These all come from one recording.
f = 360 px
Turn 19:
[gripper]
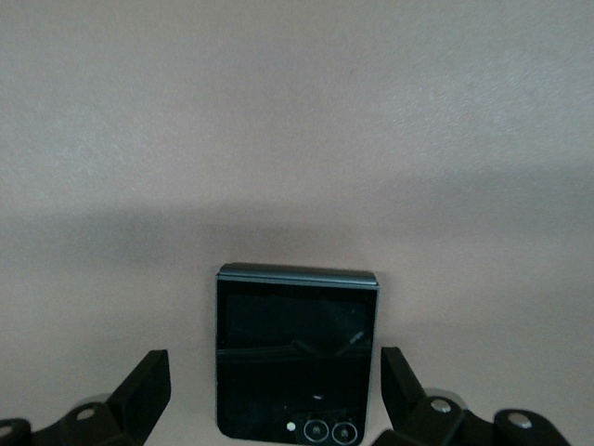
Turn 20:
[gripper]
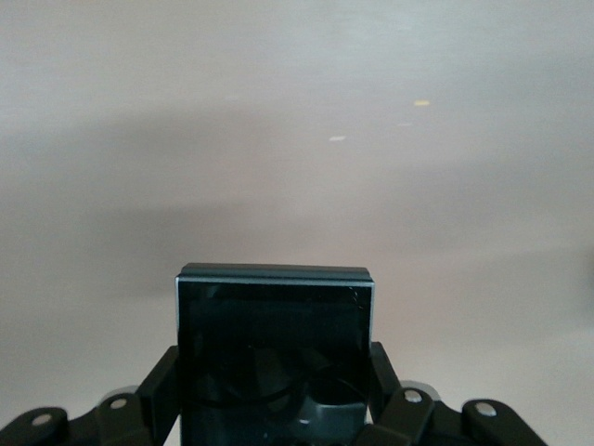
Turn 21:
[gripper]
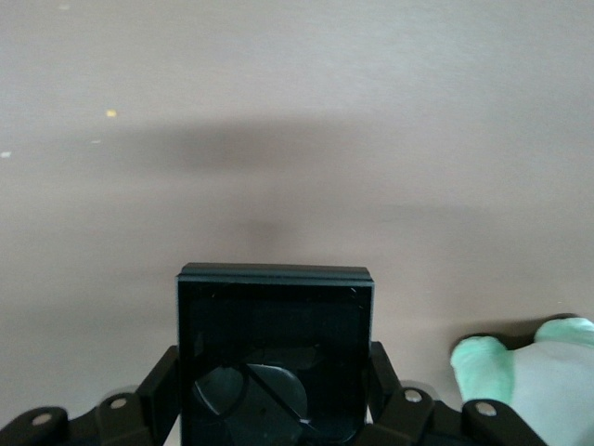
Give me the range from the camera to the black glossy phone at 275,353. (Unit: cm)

13

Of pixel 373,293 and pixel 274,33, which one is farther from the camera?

pixel 274,33

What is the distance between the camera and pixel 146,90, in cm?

22

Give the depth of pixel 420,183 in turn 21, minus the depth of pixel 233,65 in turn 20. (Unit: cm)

-6

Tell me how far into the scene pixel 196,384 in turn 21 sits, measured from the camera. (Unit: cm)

13

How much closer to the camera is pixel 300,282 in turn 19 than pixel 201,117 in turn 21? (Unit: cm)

7

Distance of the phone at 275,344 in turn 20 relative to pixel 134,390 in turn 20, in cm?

5

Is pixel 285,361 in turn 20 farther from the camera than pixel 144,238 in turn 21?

No.

